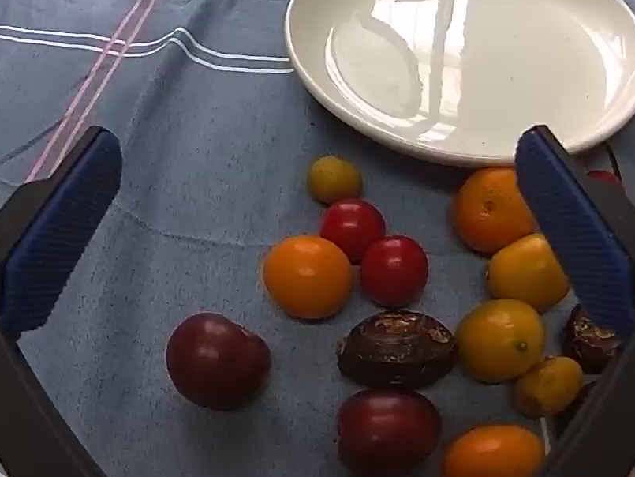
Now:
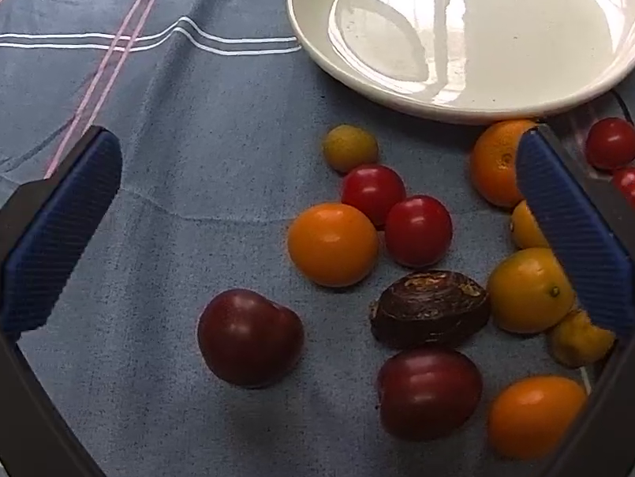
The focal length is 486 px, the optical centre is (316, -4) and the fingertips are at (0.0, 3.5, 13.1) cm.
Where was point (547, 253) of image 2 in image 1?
[518, 302]
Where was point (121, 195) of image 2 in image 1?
[113, 202]
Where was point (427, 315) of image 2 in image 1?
[393, 358]
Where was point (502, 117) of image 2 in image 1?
[489, 163]
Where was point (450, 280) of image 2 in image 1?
[420, 324]
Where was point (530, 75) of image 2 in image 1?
[522, 119]
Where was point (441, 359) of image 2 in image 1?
[403, 401]
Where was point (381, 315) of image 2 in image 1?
[348, 353]
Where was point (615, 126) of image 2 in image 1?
[603, 180]
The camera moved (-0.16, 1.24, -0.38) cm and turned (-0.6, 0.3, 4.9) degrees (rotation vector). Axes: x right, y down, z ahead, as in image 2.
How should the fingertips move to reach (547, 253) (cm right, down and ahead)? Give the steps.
In image 1: (518, 302)
Lens distortion: too large to triangulate
Depth ~ 15.5 cm
Right of the camera ~ 9.0 cm
Down from the camera ~ 10.0 cm
From the fingertips = (right, down, depth) - fingertips = (9.0, 10.0, 15.5) - (0.0, 3.5, 13.1) = (9.0, 6.5, 2.4) cm
Between the fingers? no
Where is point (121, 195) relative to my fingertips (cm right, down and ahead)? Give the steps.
In image 1: (113, 202)
Lens distortion: too large to triangulate
Depth ~ 22.1 cm
Right of the camera ~ -10.1 cm
Down from the camera ~ 10.2 cm
From the fingertips = (right, down, depth) - fingertips = (-10.1, 10.2, 22.1) - (0.0, 3.5, 13.1) = (-10.1, 6.7, 9.0) cm
Between the fingers? no
